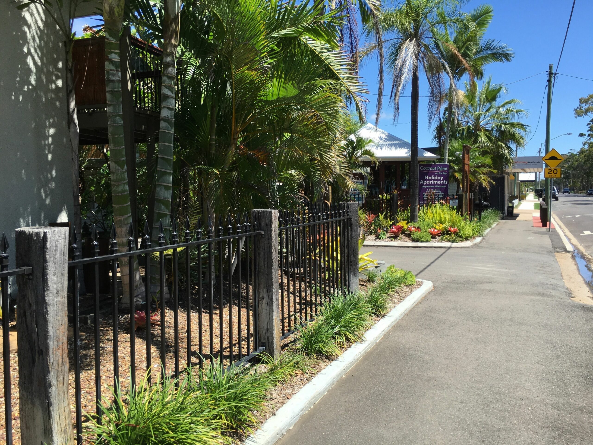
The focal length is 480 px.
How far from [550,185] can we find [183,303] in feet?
68.6

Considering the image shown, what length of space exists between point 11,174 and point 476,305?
6992mm

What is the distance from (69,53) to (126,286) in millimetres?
3959

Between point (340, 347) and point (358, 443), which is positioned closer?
point (358, 443)

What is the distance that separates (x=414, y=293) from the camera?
25.9 ft

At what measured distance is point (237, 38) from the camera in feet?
19.9

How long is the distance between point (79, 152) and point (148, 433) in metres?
8.14

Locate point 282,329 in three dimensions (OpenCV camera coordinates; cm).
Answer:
(-15, 118, 528)

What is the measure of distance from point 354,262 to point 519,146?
1034 inches

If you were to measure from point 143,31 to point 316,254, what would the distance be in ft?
13.6

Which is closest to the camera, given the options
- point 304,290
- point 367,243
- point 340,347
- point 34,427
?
point 34,427

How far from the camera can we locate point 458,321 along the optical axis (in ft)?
21.5

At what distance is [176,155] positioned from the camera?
23.7 ft

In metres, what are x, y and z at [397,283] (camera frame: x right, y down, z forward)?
(1.68, 1.01, 8.00)

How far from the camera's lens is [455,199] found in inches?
762

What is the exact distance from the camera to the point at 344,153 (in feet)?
31.1

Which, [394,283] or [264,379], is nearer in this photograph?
[264,379]

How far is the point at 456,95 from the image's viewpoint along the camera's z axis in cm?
1961

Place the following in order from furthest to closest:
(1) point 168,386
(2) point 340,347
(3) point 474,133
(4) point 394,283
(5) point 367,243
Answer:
(3) point 474,133, (5) point 367,243, (4) point 394,283, (2) point 340,347, (1) point 168,386

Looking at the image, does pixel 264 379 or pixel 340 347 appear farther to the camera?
pixel 340 347

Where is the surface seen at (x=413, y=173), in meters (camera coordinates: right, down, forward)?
(4.45, -1.87, 18.22)

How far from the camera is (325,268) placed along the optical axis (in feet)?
20.4

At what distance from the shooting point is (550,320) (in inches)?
260
